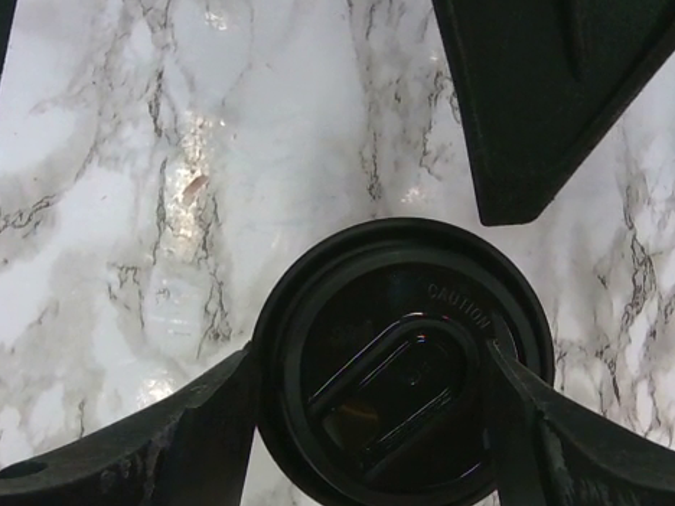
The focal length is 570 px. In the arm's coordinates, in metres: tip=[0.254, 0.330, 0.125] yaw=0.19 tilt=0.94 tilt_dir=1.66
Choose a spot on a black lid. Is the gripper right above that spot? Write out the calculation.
Black lid: pixel (374, 327)
Going straight down, the gripper lands at: (368, 366)
Error right in the image ≈ 0.002 m
Error up in the image ≈ 0.010 m
Image right, in the arm's axes = (cos(yaw), sin(yaw)) = (cos(0.19), sin(0.19)) = (0.982, 0.189)
Image up, in the arm's axes = (-sin(yaw), cos(yaw)) = (-0.189, 0.982)
Move = error right · image right + error up · image up = 0.002 · (0.982, 0.189) + 0.010 · (-0.189, 0.982) = (0.000, 0.010) m
New position = tip + move = (0.254, 0.330) + (0.000, 0.010) = (0.254, 0.340) m
Length of the move = √(0.000² + 0.010²) = 0.010 m
Lined up (within 0.02 m)? 0.010 < 0.02, so yes
